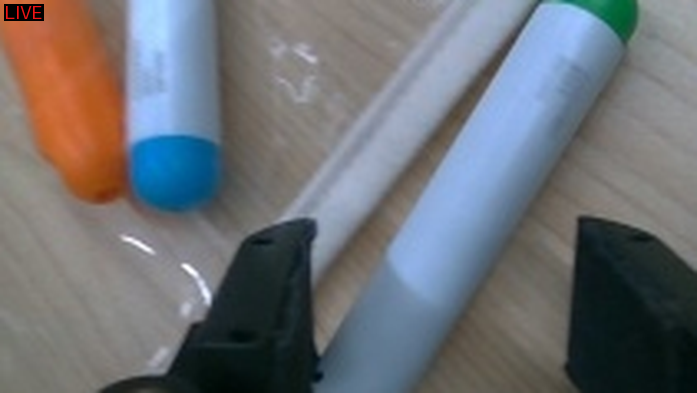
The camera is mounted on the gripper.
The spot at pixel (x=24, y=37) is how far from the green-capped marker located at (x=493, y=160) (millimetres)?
85 millimeters
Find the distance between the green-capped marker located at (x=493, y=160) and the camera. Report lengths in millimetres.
105 millimeters
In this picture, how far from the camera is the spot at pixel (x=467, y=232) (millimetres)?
105 millimeters
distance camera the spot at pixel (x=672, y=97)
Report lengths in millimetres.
113 millimeters
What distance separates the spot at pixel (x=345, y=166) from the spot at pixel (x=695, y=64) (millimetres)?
58 millimeters
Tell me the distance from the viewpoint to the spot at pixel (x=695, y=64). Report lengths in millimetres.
113 millimeters
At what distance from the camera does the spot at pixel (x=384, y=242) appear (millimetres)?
119 millimeters
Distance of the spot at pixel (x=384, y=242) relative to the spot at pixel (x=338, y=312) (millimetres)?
14 millimeters
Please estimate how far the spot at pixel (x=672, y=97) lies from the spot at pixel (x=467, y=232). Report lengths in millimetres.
41 millimeters
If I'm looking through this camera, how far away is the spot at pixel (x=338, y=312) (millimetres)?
119 millimeters
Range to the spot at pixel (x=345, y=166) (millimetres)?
116 millimeters
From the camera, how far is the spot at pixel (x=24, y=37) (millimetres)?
129 millimeters
